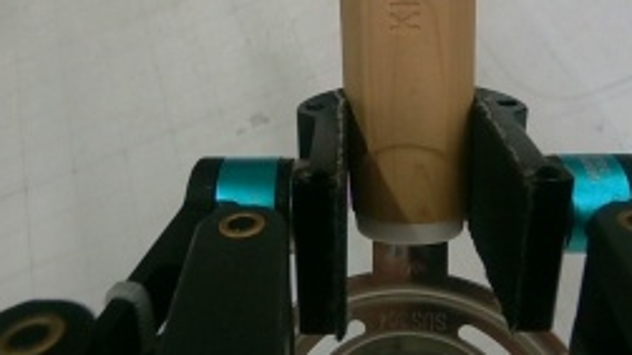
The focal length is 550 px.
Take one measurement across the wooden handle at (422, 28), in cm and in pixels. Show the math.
Physical size ≈ 2.4 cm
Edges: (343, 28), (474, 28)
Apparent size = 474 − 343 = 131 px
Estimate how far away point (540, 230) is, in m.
0.08
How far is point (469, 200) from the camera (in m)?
0.11
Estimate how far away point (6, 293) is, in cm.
22.4
